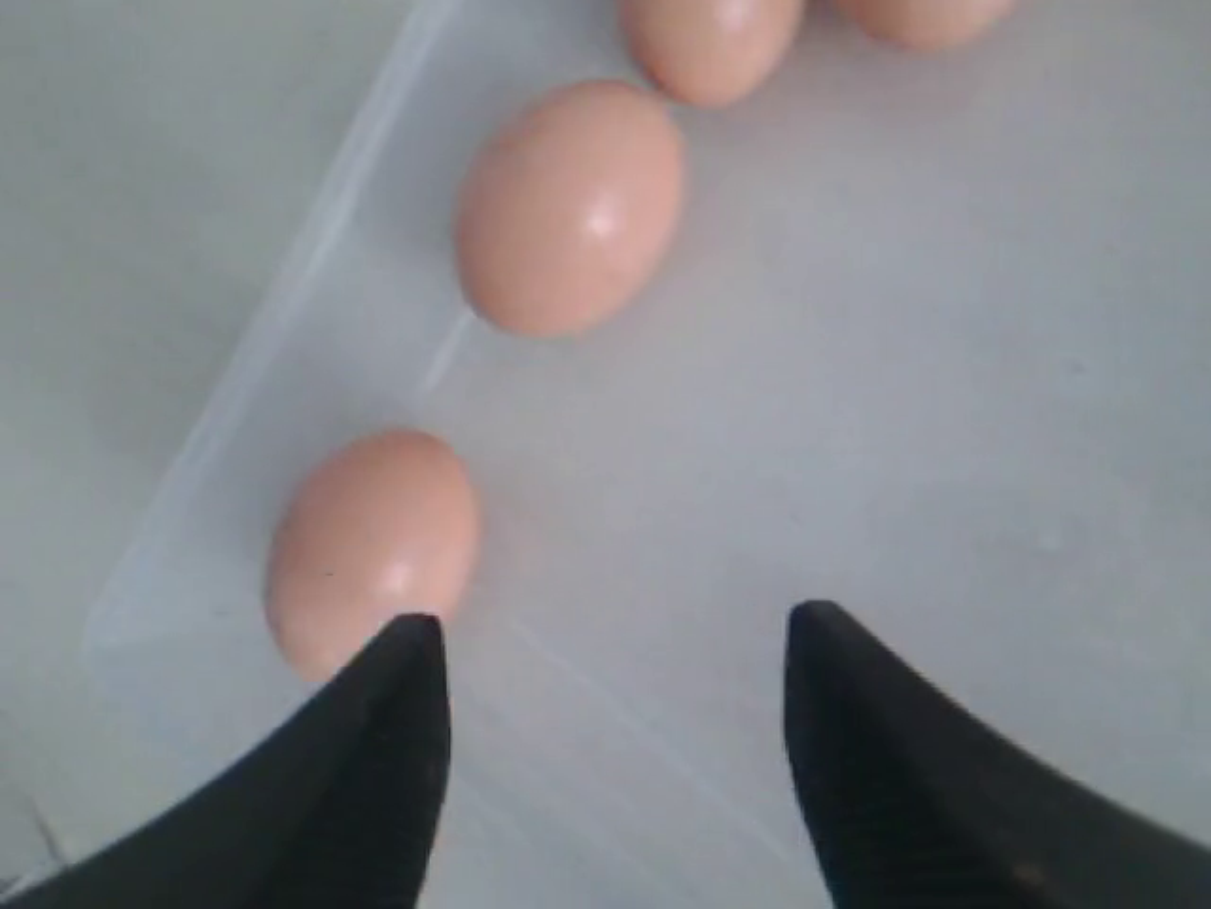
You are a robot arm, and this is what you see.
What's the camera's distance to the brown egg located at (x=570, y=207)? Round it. 18 cm.
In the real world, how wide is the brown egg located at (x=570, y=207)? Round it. 5 cm.
